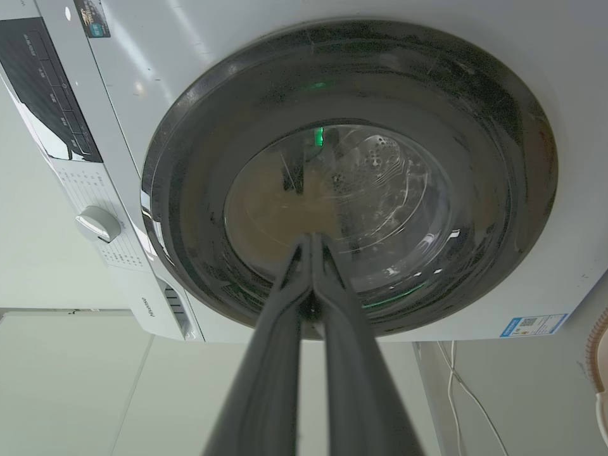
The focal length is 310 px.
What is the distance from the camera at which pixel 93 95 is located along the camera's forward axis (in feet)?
1.092

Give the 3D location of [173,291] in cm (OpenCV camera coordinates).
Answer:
(-20.7, 10.0, 49.0)

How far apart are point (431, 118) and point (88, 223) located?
0.445 m

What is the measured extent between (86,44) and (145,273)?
0.305 meters

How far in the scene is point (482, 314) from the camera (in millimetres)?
533

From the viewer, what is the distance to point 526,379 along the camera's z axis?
0.722m

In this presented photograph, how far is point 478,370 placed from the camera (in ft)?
3.080

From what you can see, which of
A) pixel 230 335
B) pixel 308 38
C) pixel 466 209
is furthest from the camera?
pixel 230 335

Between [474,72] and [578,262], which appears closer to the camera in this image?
[474,72]

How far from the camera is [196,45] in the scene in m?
0.280

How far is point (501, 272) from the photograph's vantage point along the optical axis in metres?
0.420

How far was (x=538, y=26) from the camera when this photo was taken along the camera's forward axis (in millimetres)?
280

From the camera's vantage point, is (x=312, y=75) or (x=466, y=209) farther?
(x=466, y=209)

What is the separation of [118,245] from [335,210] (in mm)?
317

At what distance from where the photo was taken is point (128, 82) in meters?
0.313

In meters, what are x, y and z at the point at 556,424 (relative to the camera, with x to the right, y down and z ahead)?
(0.537, 0.419, 0.627)

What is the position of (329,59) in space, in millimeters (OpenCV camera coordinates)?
(21, -140, 256)

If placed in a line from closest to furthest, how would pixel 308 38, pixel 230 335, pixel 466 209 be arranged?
pixel 308 38, pixel 466 209, pixel 230 335

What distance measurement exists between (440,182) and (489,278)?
17.7 cm

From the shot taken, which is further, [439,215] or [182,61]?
[439,215]

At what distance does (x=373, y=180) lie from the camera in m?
0.407

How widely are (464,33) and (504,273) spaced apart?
308 millimetres

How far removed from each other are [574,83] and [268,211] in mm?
381
